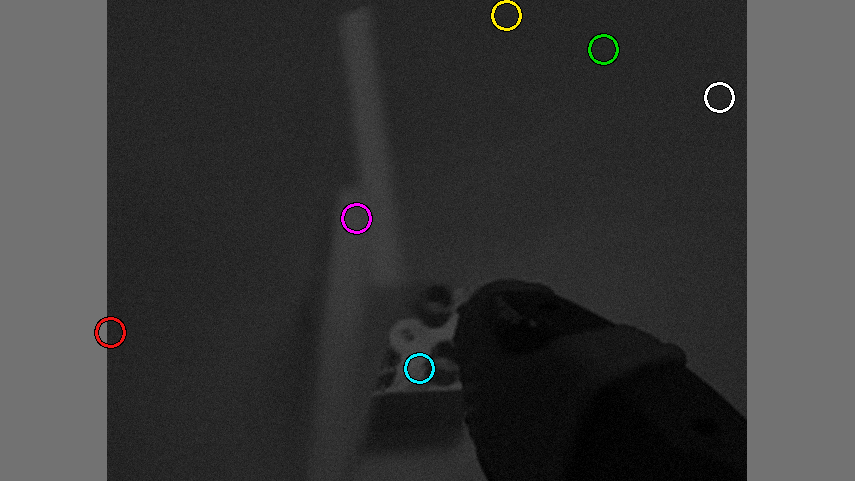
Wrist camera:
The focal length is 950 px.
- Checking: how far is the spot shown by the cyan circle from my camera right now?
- Approximately 23.8 centimetres.
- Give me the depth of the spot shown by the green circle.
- About 33.5 centimetres from the camera.
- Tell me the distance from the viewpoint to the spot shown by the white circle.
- Approximately 32.9 centimetres.
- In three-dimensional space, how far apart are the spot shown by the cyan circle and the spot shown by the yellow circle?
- Best guess: 15.3 centimetres.
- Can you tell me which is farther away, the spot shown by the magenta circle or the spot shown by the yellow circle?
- I think the spot shown by the yellow circle.
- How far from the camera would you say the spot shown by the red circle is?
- It's about 25.1 centimetres away.
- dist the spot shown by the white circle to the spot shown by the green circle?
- ~4.2 centimetres
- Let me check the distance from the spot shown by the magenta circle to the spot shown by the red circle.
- It's about 13.1 centimetres.
